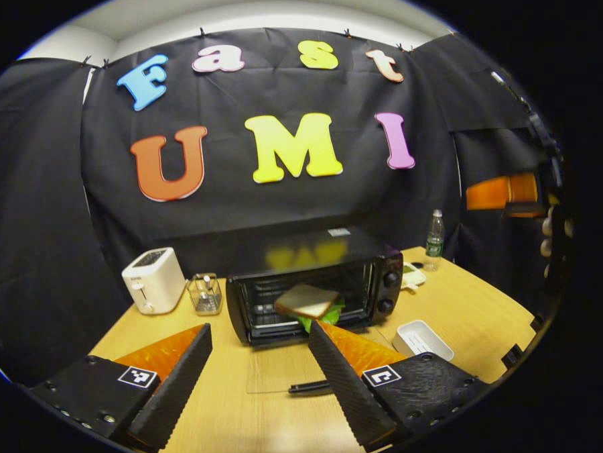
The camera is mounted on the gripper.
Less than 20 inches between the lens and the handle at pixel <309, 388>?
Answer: Yes
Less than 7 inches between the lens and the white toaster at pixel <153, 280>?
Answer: No
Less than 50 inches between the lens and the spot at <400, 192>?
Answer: Yes
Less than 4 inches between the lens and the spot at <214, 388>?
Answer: No
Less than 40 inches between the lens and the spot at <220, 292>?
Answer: Yes
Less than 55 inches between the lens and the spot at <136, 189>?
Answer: Yes
